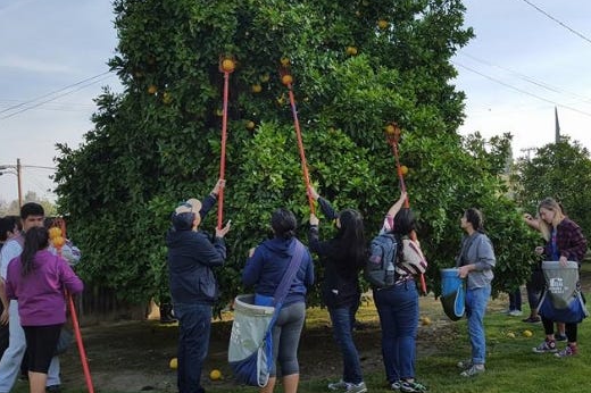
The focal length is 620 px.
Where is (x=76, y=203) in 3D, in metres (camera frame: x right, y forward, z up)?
(-2.77, 7.92, -0.09)

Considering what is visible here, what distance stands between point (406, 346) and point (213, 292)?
1867 millimetres

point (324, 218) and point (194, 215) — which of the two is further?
point (324, 218)

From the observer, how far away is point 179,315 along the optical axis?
536 centimetres

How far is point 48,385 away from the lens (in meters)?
6.29

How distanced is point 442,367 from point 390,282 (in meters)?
1.71

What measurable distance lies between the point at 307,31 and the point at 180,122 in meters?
1.81

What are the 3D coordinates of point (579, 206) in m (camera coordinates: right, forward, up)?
(7.48, 16.33, -0.25)

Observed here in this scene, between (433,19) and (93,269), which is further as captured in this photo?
(433,19)

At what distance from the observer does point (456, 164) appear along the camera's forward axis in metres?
7.62

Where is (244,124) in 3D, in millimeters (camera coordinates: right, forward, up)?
(-567, 7012, 810)

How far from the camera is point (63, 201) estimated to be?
7.96 meters

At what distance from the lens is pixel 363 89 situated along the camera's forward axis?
7387mm

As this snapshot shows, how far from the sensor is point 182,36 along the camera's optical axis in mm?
6873

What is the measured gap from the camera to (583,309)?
681cm

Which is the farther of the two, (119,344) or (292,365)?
(119,344)

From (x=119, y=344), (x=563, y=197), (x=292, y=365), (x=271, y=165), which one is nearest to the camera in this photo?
(x=292, y=365)

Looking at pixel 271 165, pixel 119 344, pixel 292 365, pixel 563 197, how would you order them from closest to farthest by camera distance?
pixel 292 365 → pixel 271 165 → pixel 119 344 → pixel 563 197

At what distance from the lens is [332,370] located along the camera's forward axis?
22.5 ft

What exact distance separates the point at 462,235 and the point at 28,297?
190 inches

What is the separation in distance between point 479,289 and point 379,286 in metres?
1.32

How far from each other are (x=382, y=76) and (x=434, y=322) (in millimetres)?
4249

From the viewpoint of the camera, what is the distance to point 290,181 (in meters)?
6.50
